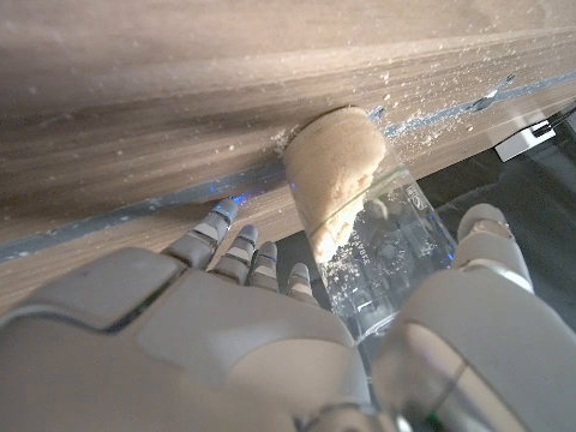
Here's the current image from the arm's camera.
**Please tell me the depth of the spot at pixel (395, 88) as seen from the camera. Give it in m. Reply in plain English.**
Its depth is about 0.160 m.

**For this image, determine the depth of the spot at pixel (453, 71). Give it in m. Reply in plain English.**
Approximately 0.173 m.

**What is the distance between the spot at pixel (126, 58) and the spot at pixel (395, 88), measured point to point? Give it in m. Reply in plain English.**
0.141 m or so.

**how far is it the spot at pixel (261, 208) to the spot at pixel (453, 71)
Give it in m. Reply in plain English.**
Best guess: 0.173 m.

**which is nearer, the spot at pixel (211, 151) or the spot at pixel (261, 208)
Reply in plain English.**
The spot at pixel (211, 151) is closer to the camera.

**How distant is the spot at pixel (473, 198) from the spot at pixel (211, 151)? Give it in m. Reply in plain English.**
roughly 0.678 m

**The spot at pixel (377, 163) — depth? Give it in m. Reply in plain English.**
Close to 0.150 m.

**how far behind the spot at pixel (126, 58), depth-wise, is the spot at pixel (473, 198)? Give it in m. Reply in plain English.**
About 0.538 m.

